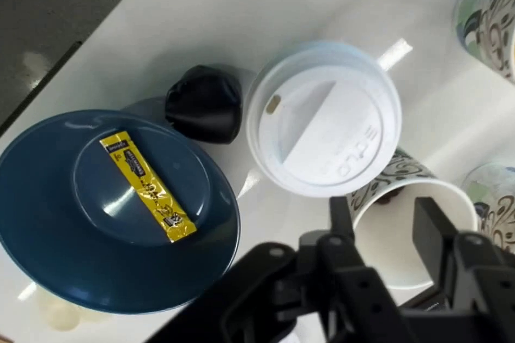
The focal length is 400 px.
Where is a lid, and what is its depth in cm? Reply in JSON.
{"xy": [333, 133], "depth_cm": 21.7}
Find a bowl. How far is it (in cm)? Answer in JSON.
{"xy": [36, 204], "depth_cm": 30.8}
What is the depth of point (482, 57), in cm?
27.6
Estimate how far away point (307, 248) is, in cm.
13.2
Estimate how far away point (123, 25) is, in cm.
29.3
